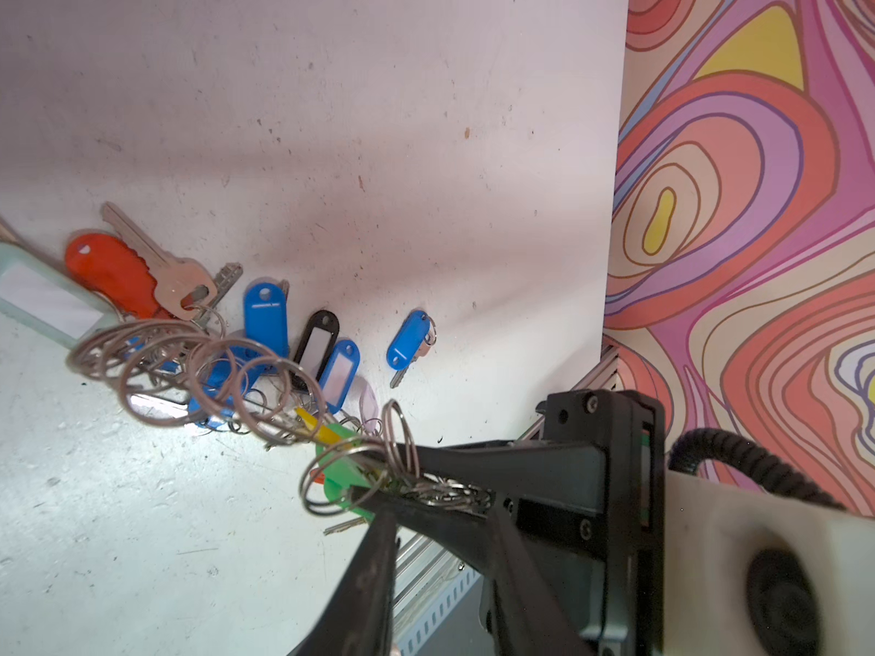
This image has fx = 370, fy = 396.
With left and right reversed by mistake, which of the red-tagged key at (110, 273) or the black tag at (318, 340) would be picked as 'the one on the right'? The red-tagged key.
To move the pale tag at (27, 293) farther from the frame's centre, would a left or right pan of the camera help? Right.
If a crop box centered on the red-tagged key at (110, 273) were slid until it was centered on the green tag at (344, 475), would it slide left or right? Right.
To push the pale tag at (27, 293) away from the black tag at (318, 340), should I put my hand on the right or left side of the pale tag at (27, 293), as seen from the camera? Right.
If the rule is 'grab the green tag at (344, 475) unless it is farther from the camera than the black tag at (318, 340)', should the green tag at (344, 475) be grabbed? Yes.
